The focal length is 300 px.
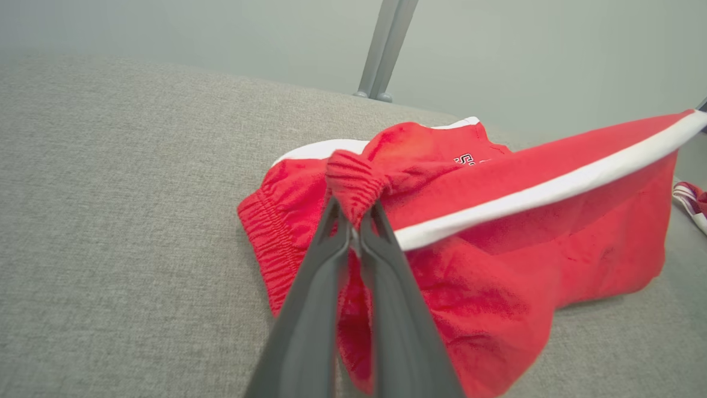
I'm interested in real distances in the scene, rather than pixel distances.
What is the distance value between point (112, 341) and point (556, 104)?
3.162 ft

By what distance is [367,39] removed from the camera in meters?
0.598

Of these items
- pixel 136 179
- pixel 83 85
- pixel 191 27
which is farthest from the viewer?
pixel 191 27

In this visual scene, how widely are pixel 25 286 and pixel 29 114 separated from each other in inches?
6.08

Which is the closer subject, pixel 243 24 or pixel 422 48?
pixel 243 24

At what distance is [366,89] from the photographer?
0.680m

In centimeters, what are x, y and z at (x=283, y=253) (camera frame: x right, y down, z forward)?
(-3.7, 2.9, 15.8)

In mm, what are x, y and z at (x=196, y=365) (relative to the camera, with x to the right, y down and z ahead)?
(-67, 72, 126)

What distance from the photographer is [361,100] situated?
0.356 metres

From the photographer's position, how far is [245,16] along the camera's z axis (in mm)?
535

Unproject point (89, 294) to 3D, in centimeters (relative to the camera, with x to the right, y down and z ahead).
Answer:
(-12.3, 4.5, 13.1)

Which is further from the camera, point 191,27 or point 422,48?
point 422,48

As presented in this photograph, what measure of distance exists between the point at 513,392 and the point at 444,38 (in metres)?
0.660

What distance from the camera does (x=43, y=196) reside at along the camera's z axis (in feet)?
0.515

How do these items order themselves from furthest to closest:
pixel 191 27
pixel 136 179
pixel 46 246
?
pixel 191 27 → pixel 136 179 → pixel 46 246

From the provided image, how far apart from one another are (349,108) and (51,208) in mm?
263

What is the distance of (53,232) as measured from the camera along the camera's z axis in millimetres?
145

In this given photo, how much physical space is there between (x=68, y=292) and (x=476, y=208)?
18.6 cm

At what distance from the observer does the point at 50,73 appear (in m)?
0.244

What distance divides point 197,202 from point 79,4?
2.020 ft

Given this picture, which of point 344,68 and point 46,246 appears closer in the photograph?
point 46,246

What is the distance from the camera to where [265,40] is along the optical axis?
0.571 metres

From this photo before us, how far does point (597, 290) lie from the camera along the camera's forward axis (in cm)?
19.3
